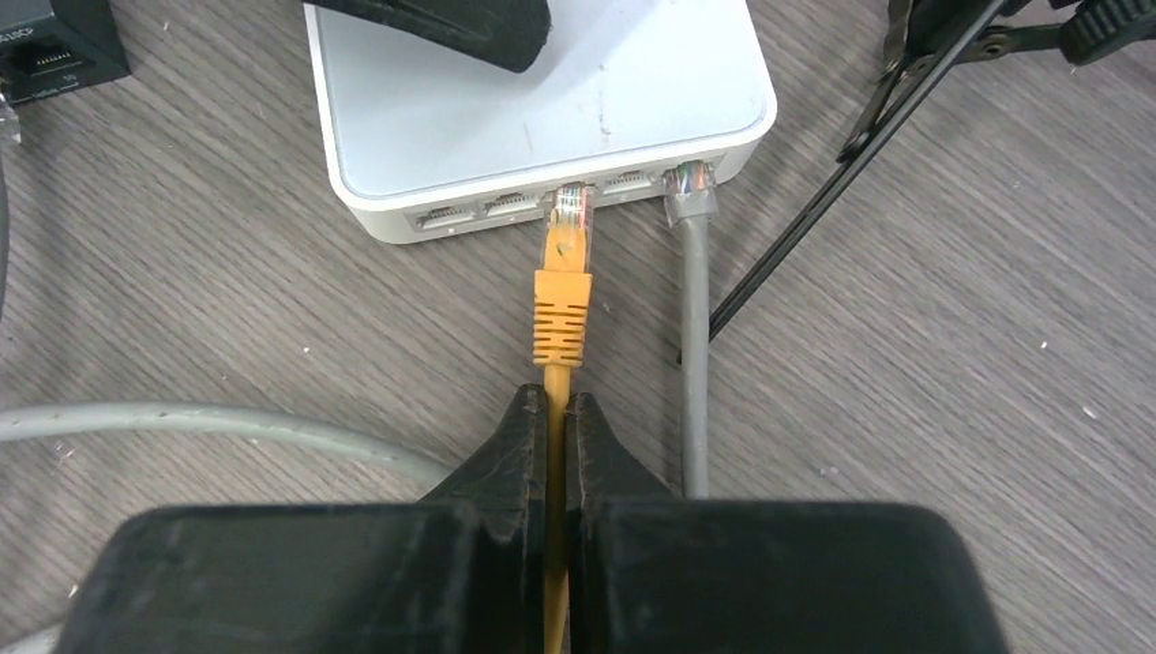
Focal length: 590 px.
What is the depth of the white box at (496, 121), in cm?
13.2
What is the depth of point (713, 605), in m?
0.031
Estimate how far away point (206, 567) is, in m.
0.032
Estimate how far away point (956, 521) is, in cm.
15.6
